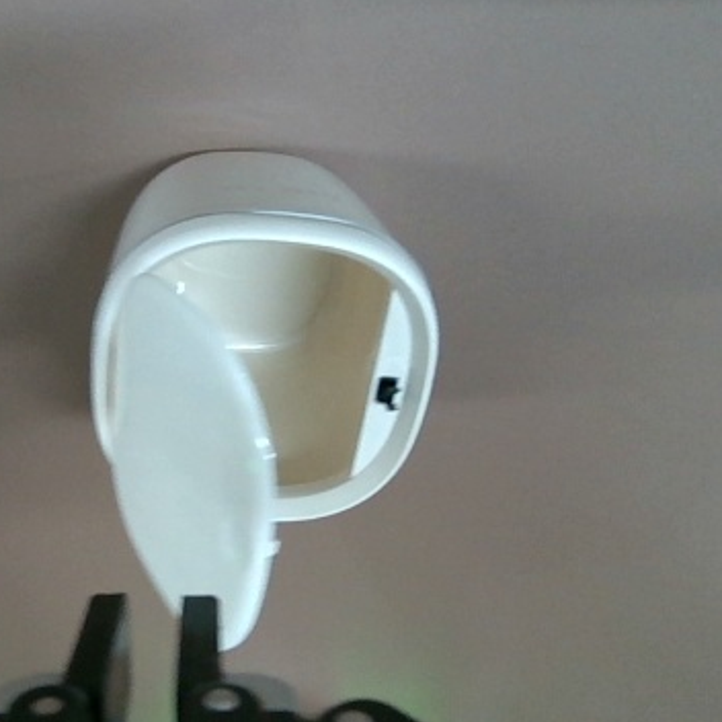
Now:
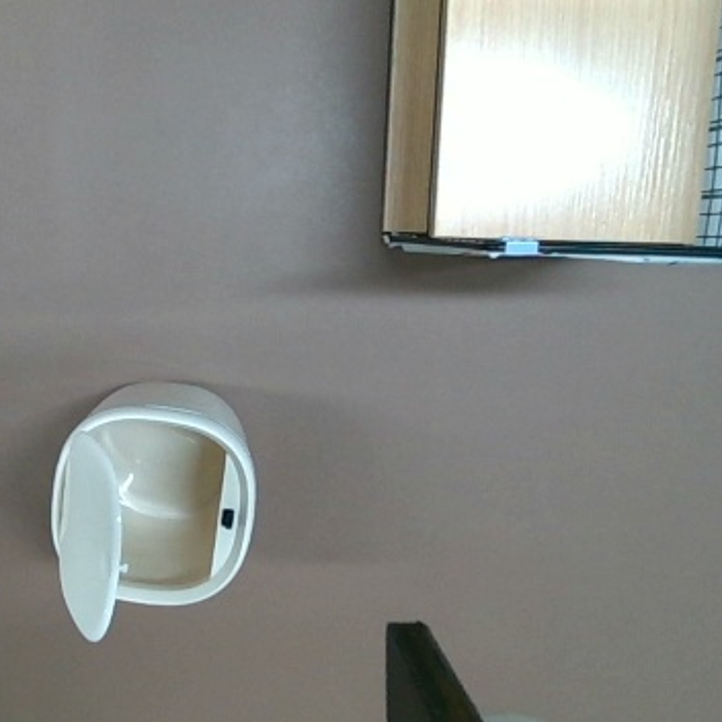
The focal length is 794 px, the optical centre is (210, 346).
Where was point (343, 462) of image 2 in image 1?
[503, 259]
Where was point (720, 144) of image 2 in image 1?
out of view
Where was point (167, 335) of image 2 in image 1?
[242, 70]
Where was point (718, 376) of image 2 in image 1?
out of view
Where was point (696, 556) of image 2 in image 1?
out of view
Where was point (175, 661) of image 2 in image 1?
hidden
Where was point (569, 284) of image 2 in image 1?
out of view
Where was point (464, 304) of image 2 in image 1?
out of view
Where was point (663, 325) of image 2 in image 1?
out of view
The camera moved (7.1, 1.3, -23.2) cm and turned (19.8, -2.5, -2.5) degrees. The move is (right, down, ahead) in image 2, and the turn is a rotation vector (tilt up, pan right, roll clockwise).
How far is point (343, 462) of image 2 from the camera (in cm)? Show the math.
Same point in image 1: (503, 259)
Lens distortion: small
Corrected for the turn = (503, 259) rotated by (-19.8, 2.5, 2.5) degrees = (549, 553)
Shift in x = 549 - 343 = 206 px
Pixels from centre = 549 - 210 = 339 px
Depth = (focal length * move right - pixels from centre * move ahead) / shift = (794 * 7.1 - 339 * (-23.2)) / 206 = (5637.4 - (-7864.8)) / 206 = 13502.2 / 206 = 65.5 cm
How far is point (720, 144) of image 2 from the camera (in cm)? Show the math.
Same point in image 1: out of view, so can't triangulate
Depth by eye ~ 44.3 cm
